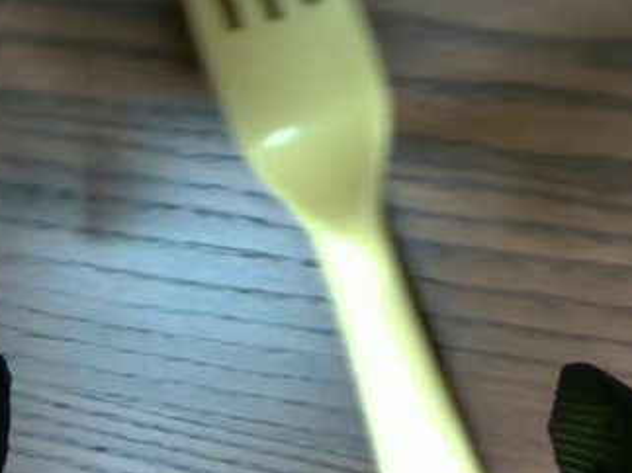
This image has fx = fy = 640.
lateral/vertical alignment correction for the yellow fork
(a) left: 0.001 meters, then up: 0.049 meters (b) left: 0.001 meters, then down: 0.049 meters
a
